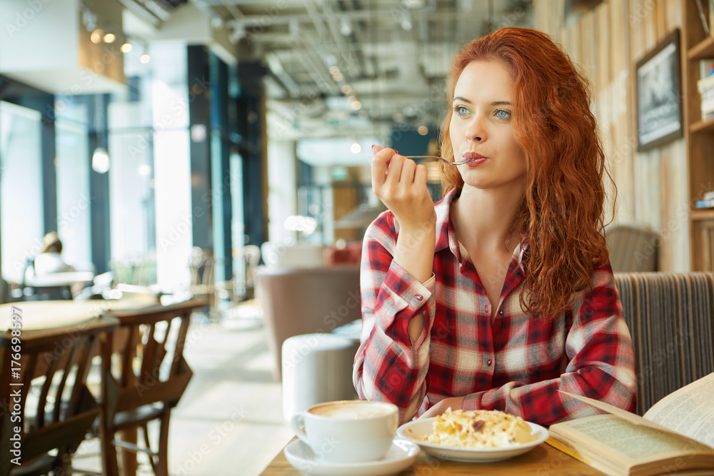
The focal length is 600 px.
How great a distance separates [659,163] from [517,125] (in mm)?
2594

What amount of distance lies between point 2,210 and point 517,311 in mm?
7589

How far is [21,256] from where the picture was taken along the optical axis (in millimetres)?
7227

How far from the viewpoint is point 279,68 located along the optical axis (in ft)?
40.3

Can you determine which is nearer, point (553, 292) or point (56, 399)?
point (553, 292)

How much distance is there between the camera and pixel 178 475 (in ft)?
8.98

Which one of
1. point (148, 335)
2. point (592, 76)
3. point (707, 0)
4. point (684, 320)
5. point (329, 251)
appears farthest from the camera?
point (329, 251)

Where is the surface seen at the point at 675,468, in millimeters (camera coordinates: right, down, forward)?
(344, 249, 642)

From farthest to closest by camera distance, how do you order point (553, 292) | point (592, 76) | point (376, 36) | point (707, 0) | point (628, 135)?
point (376, 36) > point (592, 76) > point (628, 135) > point (707, 0) > point (553, 292)

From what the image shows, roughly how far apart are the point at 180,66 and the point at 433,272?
29.7ft

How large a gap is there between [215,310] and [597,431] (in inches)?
323

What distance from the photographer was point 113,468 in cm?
208

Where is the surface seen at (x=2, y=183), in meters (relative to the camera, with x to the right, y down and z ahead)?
(-4.35, -0.67, 7.30)

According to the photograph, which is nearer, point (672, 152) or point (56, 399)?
point (56, 399)

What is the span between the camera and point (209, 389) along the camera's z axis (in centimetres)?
448

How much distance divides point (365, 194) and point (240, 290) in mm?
7955

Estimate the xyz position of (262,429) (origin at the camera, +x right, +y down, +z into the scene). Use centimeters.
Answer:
(-55, 112, 348)

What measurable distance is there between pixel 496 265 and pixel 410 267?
288mm

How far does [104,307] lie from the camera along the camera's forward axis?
261cm

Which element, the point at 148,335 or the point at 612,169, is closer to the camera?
the point at 148,335

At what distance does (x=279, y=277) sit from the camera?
14.4 feet

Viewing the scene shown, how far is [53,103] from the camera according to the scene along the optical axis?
25.3ft

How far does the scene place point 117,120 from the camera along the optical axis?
9.23 m
